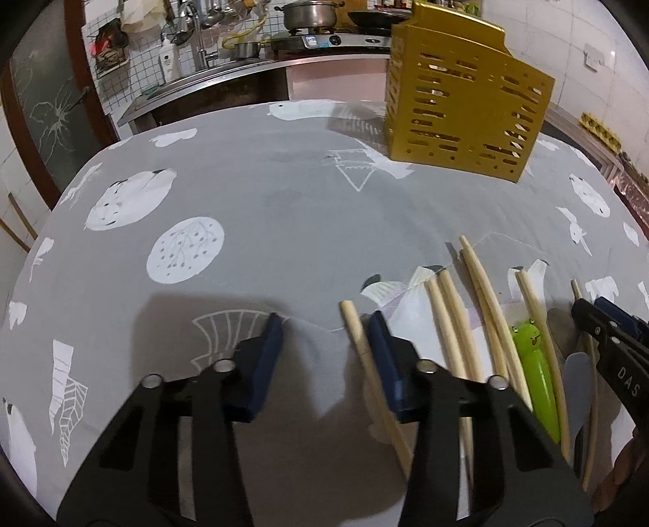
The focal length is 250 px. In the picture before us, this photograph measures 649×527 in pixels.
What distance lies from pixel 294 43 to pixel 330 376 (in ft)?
3.743

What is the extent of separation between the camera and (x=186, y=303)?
129mm

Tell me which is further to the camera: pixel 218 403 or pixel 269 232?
pixel 269 232

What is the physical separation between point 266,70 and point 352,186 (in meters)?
0.819

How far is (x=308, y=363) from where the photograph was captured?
110 mm

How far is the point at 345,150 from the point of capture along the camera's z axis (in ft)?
0.714

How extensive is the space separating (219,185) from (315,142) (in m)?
0.102

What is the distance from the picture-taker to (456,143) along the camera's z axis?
0.622 feet

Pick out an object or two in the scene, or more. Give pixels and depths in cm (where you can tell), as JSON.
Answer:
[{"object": "green frog-headed utensil", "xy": [531, 369]}, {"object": "grey spoon", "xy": [578, 381]}, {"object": "yellow slotted utensil holder", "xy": [463, 106], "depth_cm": 15.9}]

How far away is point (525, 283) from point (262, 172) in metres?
0.220

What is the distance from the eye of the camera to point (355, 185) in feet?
0.612

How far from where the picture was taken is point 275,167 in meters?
0.204

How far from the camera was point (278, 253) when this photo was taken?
149 millimetres

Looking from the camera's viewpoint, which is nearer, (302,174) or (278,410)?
(278,410)

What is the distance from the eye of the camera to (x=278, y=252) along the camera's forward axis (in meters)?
0.150

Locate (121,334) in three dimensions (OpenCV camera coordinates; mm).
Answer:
(-127, 48, 113)

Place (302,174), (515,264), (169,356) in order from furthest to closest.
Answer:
(302,174) → (515,264) → (169,356)

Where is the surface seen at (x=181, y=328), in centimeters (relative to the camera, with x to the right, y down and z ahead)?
(-7.9, 3.9, 11.9)
